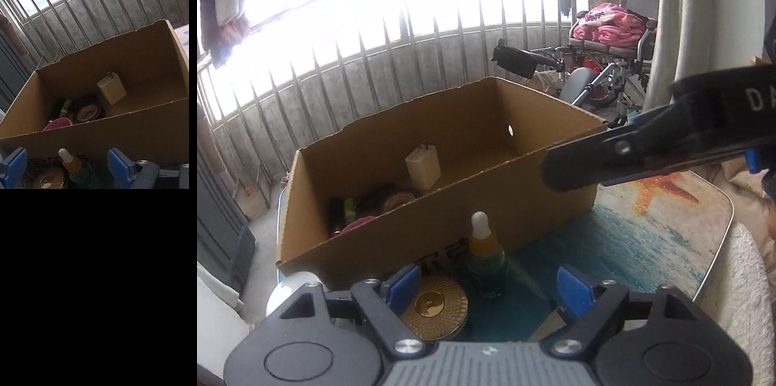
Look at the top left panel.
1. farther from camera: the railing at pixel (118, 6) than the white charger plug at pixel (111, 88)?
Yes.
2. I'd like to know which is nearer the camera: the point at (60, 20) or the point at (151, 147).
point at (151, 147)
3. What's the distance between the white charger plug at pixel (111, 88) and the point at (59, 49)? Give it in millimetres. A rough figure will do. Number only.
1737
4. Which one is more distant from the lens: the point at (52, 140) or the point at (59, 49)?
point at (59, 49)
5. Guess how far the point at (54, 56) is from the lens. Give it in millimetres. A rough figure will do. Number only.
2097
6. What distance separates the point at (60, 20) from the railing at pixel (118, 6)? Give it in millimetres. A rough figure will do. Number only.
574
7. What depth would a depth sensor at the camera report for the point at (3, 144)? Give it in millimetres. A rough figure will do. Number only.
281
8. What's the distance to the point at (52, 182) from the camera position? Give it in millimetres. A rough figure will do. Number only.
258
